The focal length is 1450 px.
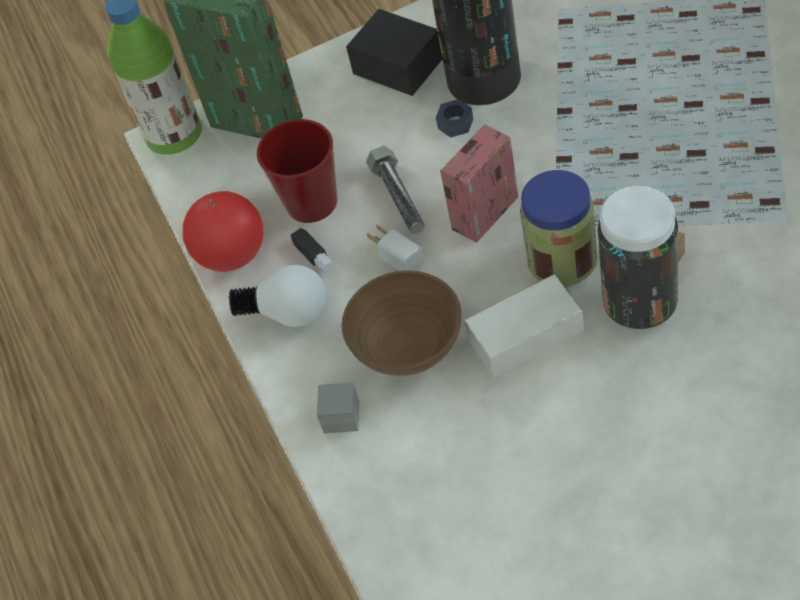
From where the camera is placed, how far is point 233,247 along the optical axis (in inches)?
52.37

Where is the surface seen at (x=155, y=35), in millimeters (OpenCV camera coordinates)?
(-233, -253, 1383)

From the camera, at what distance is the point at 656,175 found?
1367 millimetres

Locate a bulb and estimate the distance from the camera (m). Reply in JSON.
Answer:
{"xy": [283, 297], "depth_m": 1.286}

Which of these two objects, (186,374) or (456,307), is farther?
(186,374)

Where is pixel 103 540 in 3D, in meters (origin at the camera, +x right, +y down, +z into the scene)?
(-0.428, 0.347, 2.093)

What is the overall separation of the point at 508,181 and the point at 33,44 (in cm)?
166.4

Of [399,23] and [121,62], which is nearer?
[121,62]

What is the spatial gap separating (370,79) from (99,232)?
42.09 inches

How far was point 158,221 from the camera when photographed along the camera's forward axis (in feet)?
8.008

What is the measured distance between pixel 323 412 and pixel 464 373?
5.16 inches

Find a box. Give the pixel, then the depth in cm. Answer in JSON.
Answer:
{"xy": [480, 183], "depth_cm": 130.4}

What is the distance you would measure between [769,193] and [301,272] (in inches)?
17.17

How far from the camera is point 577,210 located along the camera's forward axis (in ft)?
4.044

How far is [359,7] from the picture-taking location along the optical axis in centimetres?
267.7

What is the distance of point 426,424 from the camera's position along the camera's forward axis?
124.4 centimetres

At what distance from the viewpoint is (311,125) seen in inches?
53.87

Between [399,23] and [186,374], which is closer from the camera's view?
[399,23]

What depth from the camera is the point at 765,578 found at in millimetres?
1116
